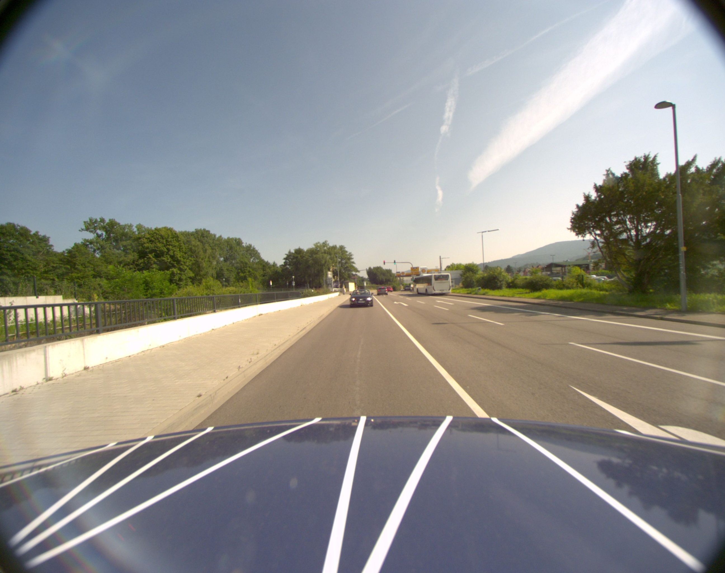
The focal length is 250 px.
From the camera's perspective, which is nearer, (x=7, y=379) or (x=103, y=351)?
(x=7, y=379)

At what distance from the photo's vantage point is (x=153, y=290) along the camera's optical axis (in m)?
19.1

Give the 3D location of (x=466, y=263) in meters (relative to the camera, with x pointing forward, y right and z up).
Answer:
(55.34, 22.25, 5.56)

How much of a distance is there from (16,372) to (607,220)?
24304 millimetres

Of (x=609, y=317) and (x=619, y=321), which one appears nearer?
(x=619, y=321)

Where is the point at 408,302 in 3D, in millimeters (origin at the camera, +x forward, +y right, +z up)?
(23139, 4064, -1230)

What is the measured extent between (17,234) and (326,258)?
5538 centimetres

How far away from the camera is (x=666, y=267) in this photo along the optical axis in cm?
1368

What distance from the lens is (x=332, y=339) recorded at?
27.4 ft

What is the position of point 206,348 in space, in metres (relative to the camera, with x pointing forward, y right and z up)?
(7.11, -4.39, -1.65)

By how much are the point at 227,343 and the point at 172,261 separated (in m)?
66.3

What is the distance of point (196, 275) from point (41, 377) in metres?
76.5

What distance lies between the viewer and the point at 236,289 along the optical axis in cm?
3916

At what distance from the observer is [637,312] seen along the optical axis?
432 inches

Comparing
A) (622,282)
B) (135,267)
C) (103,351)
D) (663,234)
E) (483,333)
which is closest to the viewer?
(103,351)

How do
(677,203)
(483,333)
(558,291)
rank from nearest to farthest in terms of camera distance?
(483,333), (677,203), (558,291)

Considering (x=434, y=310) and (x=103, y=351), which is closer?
(x=103, y=351)

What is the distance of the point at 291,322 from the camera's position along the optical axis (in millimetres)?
11934

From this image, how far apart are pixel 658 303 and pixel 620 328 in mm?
5175

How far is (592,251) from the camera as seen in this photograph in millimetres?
16590

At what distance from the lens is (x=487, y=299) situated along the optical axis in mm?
23716

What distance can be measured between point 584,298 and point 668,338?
10.4m

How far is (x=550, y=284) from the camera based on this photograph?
22487 millimetres
